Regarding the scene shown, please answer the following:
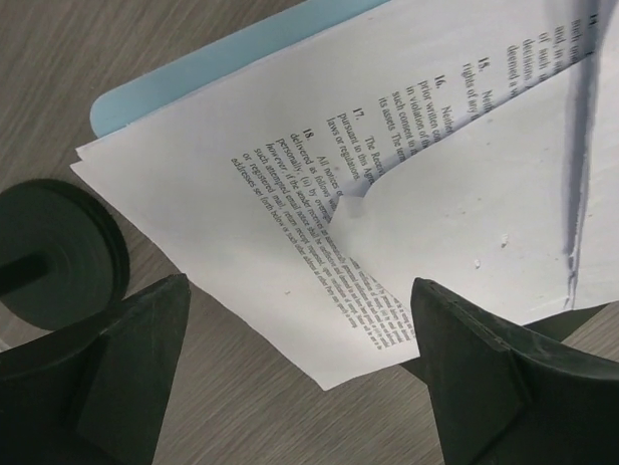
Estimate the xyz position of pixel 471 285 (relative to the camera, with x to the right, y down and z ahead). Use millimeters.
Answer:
(91, 30, 245)

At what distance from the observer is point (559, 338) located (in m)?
0.26

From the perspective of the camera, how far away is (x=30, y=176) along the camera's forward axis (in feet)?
0.96

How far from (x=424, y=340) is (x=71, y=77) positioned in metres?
0.26

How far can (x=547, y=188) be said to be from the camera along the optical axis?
218 mm

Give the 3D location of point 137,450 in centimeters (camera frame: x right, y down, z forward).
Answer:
(-4.2, 5.4, 10.6)

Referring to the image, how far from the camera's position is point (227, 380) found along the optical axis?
0.31 meters

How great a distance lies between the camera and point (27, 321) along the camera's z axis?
308 millimetres

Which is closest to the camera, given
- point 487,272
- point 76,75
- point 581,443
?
point 581,443

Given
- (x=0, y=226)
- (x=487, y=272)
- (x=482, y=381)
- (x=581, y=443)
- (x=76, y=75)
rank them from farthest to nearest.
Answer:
(x=0, y=226) → (x=76, y=75) → (x=487, y=272) → (x=482, y=381) → (x=581, y=443)

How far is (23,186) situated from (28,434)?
0.887 ft

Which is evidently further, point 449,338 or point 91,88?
point 91,88

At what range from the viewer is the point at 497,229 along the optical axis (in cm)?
22.9

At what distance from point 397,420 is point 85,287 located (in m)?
0.23

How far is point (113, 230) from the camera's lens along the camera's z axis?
0.29 meters

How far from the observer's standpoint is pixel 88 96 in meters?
0.27

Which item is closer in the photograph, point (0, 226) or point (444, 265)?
point (444, 265)

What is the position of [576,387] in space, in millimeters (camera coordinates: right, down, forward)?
(37, 21, 60)

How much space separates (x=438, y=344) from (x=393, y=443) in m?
0.22

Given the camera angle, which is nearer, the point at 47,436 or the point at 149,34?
the point at 47,436

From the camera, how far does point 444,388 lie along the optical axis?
116 millimetres

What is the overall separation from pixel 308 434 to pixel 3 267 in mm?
231

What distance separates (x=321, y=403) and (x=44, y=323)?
0.20m
